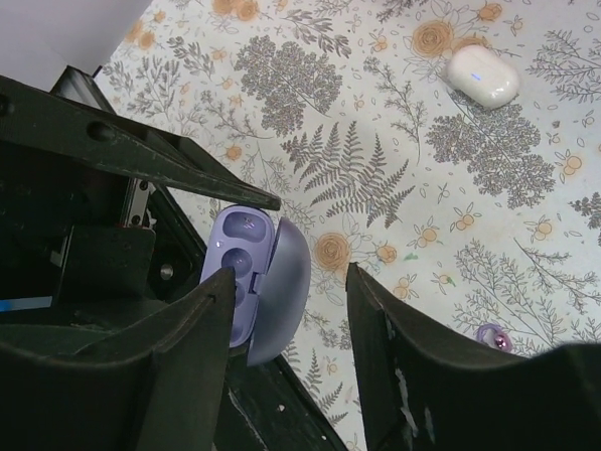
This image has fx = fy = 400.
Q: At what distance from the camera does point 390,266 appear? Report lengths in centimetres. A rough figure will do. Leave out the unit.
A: 39
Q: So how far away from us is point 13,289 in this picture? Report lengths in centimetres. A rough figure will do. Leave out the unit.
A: 18
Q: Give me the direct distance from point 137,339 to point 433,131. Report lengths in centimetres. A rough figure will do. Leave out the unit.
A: 37
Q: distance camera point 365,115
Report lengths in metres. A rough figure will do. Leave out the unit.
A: 0.42
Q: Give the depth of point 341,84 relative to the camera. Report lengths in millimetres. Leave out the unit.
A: 433
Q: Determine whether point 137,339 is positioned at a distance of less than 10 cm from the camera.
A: Yes.
